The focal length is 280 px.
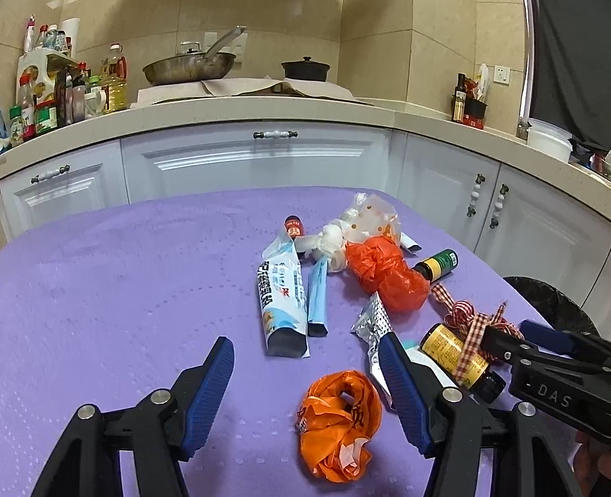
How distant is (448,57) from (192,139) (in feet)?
3.42

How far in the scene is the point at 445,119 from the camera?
0.94 meters

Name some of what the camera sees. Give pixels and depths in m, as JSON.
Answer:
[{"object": "purple table", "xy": [99, 307], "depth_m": 0.191}, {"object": "crumpled orange bag", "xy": [340, 426], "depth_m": 0.107}]

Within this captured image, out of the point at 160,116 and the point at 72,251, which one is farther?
the point at 160,116

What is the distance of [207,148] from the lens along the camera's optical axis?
2.030ft

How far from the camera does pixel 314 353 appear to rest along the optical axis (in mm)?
177

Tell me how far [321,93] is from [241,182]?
1.233 ft

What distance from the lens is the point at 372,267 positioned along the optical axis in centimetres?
20.9

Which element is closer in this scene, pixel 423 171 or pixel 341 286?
pixel 341 286

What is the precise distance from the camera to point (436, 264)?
0.24 m

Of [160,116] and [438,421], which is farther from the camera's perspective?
[160,116]

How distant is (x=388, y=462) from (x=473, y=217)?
2.241 ft

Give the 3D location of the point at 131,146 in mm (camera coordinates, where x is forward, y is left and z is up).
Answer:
(523, 403, 247)

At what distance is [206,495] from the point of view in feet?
0.28

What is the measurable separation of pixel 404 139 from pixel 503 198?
0.39 m

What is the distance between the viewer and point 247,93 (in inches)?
24.63

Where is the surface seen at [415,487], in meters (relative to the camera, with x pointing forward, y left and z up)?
(0.093, -0.057, -0.121)

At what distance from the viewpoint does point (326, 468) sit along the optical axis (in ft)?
0.30
